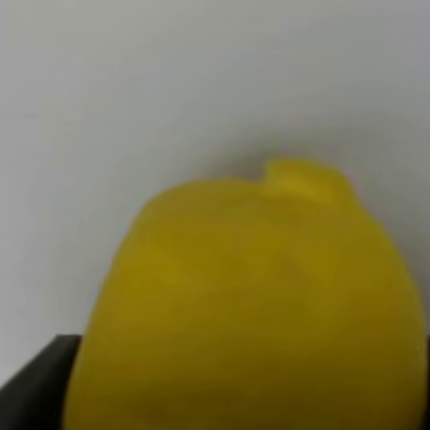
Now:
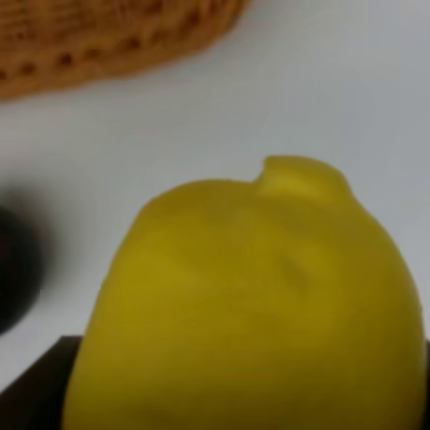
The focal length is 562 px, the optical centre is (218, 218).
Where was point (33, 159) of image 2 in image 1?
out of view
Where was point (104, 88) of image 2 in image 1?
out of view
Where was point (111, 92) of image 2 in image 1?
out of view
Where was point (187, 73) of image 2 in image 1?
out of view
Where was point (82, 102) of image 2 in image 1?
out of view
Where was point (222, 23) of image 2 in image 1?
out of view
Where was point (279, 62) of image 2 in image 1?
out of view
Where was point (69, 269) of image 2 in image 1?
out of view
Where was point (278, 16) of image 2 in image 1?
out of view
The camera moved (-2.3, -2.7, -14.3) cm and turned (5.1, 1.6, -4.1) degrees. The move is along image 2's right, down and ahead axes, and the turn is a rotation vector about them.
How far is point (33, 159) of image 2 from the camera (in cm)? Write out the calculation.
Match in image 1: out of view, so can't triangulate
Depth: about 28.4 cm
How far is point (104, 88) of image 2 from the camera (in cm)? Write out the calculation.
Match in image 1: out of view, so can't triangulate
Depth: about 27.7 cm
